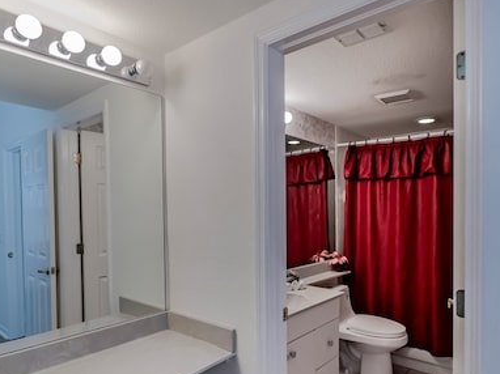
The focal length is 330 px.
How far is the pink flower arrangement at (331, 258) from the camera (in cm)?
298.4
